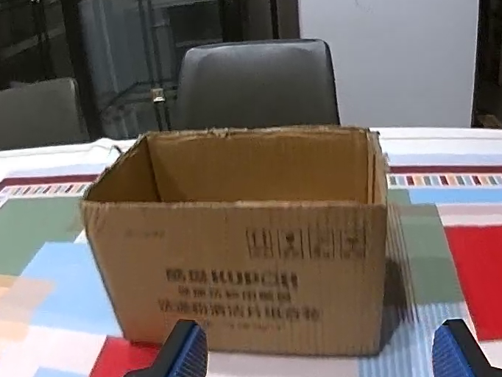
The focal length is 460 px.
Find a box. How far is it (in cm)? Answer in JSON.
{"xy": [249, 233], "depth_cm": 30.9}
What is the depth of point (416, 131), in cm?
78.8
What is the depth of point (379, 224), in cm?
30.1
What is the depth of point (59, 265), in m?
0.496
